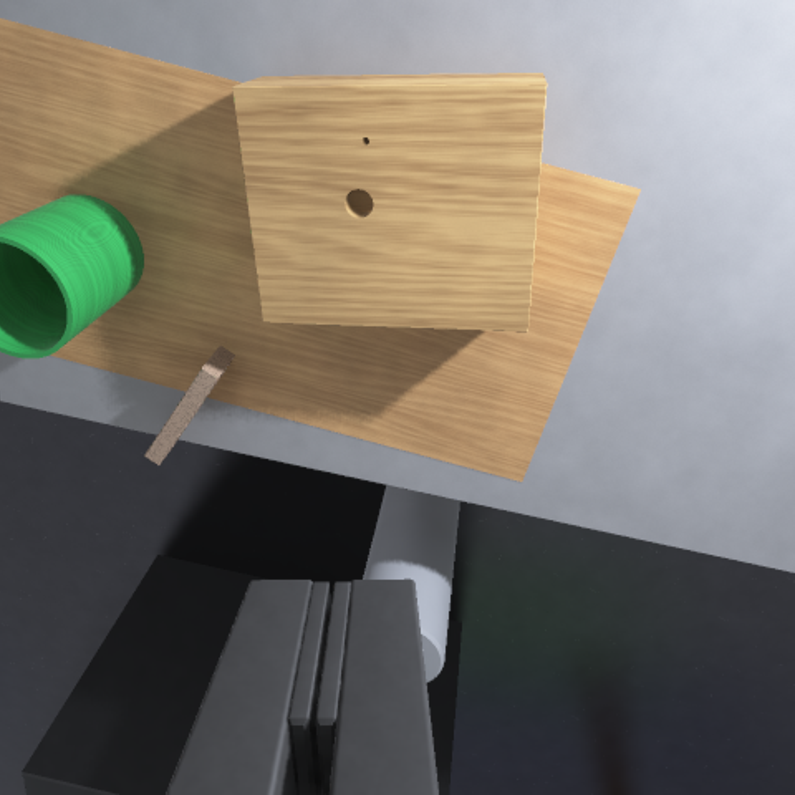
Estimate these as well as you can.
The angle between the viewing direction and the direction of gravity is 31°.
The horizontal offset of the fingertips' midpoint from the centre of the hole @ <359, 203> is 7 cm.
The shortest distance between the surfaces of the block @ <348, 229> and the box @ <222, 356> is 7 cm.
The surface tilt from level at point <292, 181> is 0°.
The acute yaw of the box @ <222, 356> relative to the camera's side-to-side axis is 54°.
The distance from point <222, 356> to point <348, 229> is 16 cm.
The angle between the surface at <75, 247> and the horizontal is 90°.
